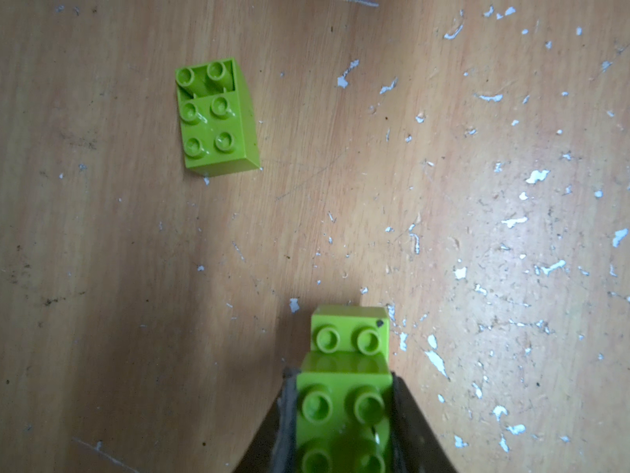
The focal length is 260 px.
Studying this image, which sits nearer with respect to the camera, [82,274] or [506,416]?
[506,416]

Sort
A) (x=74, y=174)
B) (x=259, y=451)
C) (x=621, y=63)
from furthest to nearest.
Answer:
(x=74, y=174) > (x=621, y=63) > (x=259, y=451)

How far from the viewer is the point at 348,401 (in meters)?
0.080

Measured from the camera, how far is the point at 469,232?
0.132m

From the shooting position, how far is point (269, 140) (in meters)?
0.149

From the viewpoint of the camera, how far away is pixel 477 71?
13.3 cm

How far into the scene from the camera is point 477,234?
0.433 feet

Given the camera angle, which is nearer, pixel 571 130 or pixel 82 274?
pixel 571 130

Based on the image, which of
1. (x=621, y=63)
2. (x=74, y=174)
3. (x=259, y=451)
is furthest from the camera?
(x=74, y=174)

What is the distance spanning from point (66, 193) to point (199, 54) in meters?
0.107

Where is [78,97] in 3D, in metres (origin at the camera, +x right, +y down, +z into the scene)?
(-0.135, -0.075, 0.168)

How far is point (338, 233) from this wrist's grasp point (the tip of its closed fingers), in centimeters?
7.2

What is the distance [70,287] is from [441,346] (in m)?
0.212

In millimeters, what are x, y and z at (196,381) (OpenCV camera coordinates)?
(-65, 76, 154)

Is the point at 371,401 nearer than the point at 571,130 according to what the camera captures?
Yes

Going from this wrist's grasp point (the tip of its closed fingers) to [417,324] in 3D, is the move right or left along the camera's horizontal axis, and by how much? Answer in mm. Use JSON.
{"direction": "right", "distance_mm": 46}

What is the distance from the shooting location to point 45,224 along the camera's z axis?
0.170 metres

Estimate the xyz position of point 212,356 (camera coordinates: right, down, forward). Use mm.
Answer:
(-56, 63, 153)

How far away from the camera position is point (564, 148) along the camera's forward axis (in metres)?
0.126

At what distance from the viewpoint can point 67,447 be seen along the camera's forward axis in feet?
0.543

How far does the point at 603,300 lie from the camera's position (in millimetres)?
122

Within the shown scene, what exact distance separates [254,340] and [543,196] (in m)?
0.170

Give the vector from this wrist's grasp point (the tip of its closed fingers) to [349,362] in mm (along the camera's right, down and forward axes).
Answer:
(3, -12, -7)

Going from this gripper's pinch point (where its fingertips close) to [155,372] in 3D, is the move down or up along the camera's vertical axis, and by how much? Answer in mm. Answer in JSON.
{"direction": "down", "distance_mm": 21}

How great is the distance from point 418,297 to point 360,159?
75 millimetres

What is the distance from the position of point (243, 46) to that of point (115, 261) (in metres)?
0.135

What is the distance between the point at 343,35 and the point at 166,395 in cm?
21.1
